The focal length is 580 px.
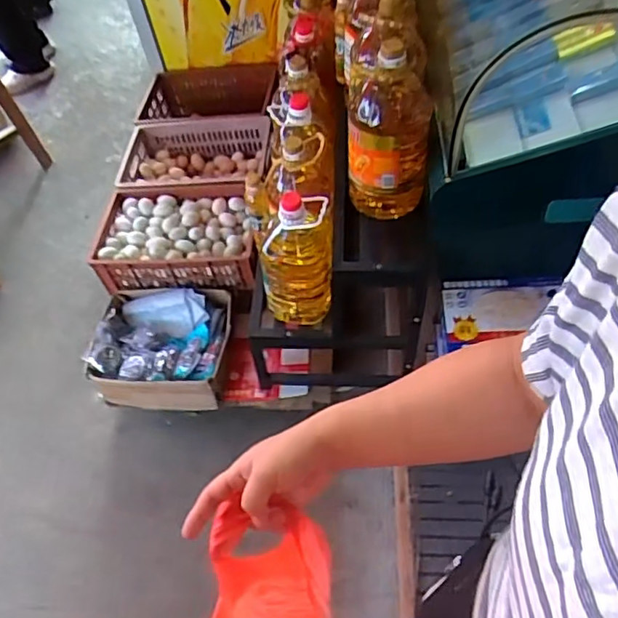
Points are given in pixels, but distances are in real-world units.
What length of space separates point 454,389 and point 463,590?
23.3 cm

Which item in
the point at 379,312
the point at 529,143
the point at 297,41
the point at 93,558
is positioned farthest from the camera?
the point at 297,41

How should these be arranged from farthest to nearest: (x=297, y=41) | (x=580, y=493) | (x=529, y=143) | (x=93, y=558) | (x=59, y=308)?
1. (x=59, y=308)
2. (x=297, y=41)
3. (x=93, y=558)
4. (x=529, y=143)
5. (x=580, y=493)

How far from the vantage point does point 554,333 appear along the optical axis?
13.58 inches

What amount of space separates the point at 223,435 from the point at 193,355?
226 millimetres

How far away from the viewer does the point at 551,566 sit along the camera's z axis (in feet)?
0.944

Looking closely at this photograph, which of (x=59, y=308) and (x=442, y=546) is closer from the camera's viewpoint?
(x=442, y=546)

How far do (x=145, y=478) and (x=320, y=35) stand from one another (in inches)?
48.57

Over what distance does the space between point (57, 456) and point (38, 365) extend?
1.125 ft

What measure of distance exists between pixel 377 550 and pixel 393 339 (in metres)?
0.502

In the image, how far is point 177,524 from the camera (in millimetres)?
1411

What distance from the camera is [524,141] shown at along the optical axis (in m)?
1.045

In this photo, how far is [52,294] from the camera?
1997 mm

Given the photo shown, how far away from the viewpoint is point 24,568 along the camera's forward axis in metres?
1.410

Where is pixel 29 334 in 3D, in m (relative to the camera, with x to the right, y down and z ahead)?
(-0.920, 0.083, 1.917)

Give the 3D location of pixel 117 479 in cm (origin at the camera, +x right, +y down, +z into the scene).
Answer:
(-47.7, 42.4, 145.0)

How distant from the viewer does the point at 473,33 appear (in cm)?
124.1

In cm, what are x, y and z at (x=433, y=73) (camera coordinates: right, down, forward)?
(26.2, -49.4, 122.4)

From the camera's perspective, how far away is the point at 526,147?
104.0 cm

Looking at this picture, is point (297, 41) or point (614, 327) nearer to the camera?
point (614, 327)

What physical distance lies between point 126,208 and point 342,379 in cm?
82.6

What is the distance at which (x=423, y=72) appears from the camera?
122.5cm

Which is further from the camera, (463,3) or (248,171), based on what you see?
(248,171)
